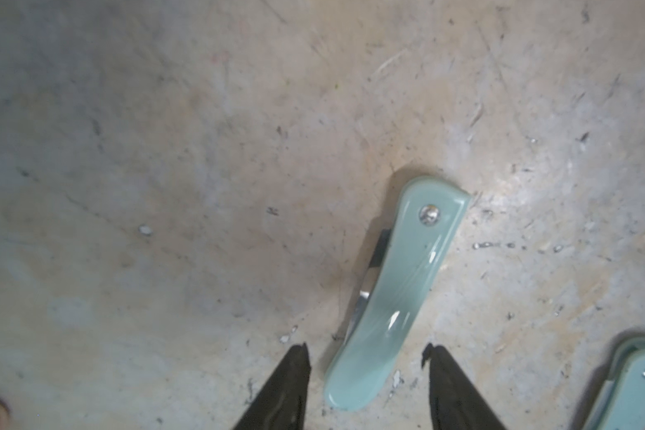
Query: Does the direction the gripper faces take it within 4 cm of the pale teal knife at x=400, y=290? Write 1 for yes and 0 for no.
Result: 1
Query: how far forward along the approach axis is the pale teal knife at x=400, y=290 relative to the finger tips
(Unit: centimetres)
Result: 1.4
